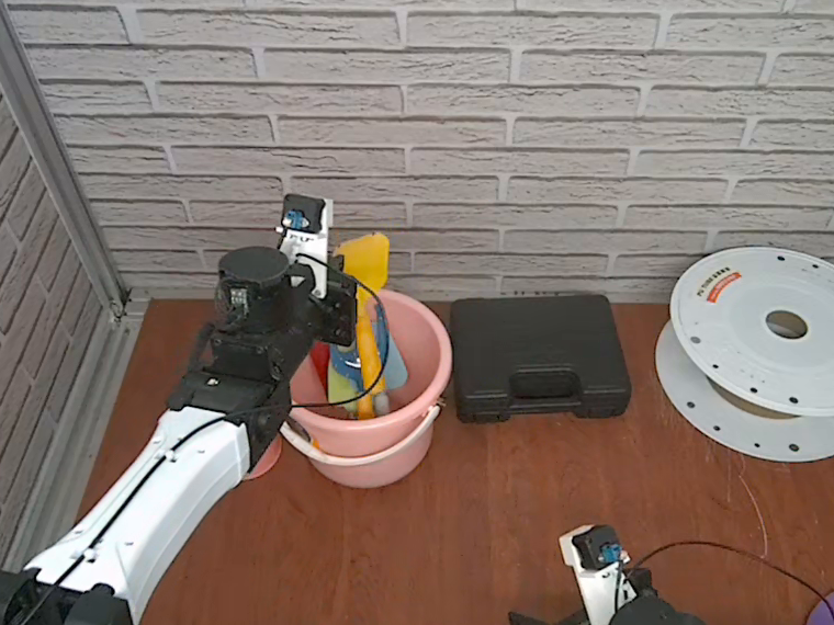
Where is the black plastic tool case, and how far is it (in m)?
(565, 354), 1.099 m
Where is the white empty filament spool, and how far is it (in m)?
(786, 355), 1.038 m
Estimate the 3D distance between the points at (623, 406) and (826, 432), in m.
0.278
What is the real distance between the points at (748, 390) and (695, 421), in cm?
10.6
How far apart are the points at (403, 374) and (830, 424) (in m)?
0.582
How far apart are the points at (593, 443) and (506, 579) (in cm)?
23.5
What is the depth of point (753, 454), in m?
1.049
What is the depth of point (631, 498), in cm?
101.0
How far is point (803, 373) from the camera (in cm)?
102.0
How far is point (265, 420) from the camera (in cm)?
62.3
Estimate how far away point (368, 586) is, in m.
0.938
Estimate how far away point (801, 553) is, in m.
0.965
